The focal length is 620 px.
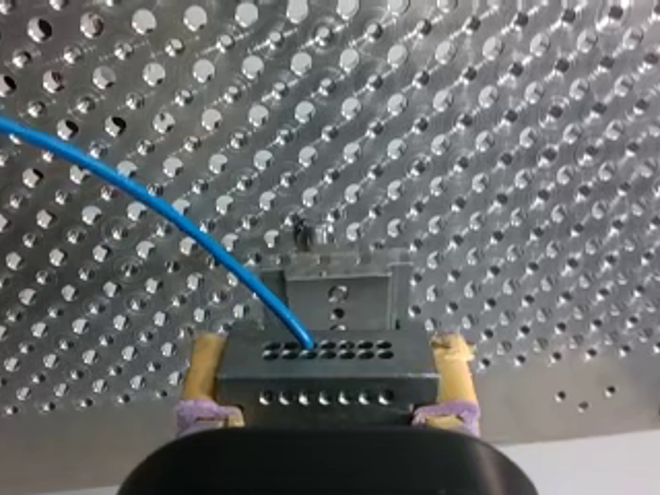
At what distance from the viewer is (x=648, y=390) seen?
1.301 ft

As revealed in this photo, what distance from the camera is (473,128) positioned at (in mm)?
301

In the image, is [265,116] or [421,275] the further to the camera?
[421,275]

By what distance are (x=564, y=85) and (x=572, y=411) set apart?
21.6 cm

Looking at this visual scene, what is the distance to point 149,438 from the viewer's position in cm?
35.4

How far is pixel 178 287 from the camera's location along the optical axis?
0.322 metres

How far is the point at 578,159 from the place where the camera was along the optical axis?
31.5cm

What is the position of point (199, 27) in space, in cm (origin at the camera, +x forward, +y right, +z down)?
(26.3, -5.5, -9.2)

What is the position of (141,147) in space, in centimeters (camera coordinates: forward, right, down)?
(28.6, -8.7, -4.6)

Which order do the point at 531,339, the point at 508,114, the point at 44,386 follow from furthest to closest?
the point at 531,339 > the point at 44,386 > the point at 508,114

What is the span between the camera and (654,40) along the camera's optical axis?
0.946ft

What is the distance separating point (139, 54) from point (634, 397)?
0.353m

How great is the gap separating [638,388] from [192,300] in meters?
0.283

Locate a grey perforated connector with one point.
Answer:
[326,368]

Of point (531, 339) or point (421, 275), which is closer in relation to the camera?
point (421, 275)

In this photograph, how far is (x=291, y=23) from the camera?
0.882ft

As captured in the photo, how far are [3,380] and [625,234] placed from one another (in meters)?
0.347

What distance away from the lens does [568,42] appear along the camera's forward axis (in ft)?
0.936
